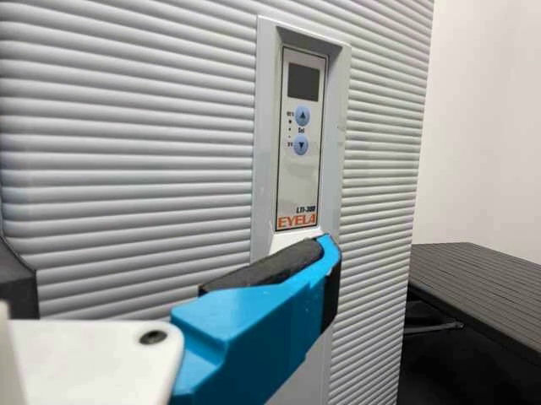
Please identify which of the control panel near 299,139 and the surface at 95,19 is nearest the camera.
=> The surface at 95,19.
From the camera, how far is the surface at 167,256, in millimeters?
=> 188 millimeters.
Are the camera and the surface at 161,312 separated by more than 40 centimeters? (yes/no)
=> No.
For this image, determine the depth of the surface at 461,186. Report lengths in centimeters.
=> 62.0 centimeters.
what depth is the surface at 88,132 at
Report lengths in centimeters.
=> 16.0 centimeters.
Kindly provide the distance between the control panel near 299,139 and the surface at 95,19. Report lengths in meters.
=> 0.124 meters.
